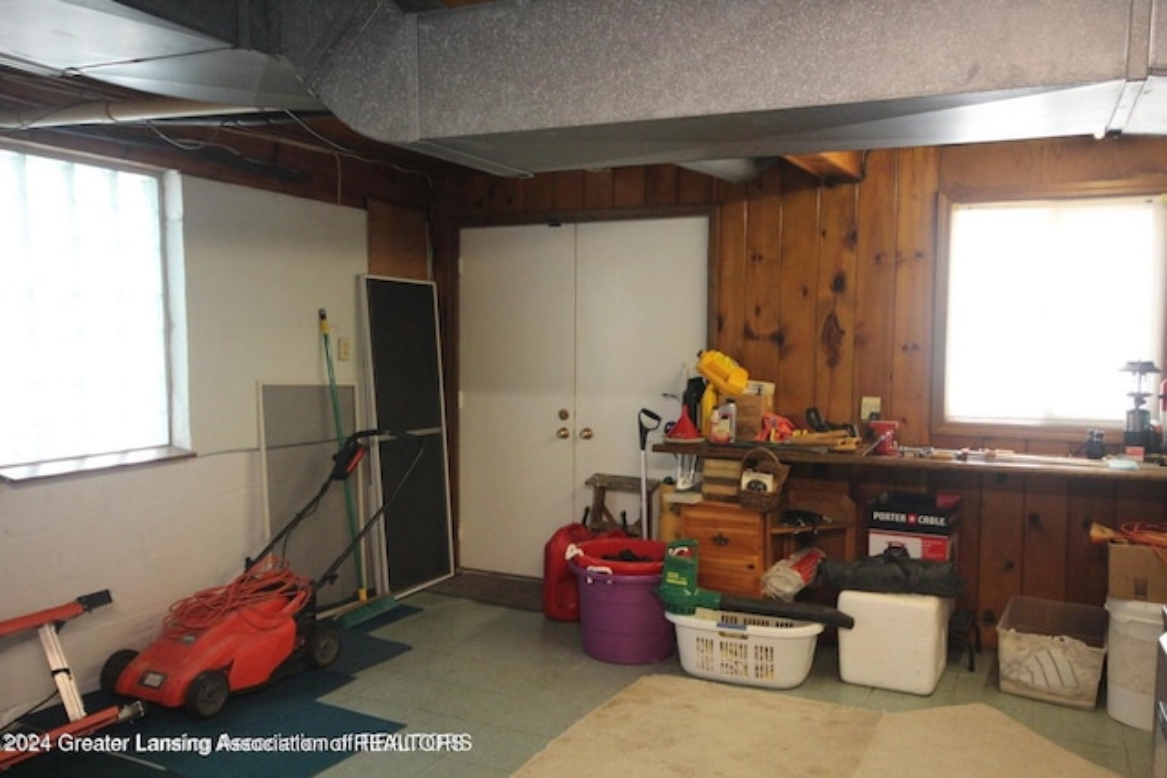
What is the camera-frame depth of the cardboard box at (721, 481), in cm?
397.5
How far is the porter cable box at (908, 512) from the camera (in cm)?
377.1
